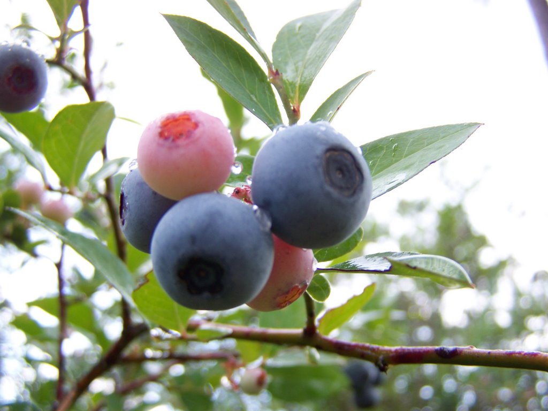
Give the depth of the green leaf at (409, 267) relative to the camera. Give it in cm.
8.7 cm
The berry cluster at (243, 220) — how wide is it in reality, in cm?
2.8 cm
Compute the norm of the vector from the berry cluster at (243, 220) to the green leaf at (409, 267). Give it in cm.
2.0 cm
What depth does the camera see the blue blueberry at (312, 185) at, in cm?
8.4 cm
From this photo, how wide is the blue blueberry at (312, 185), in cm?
1.4 cm
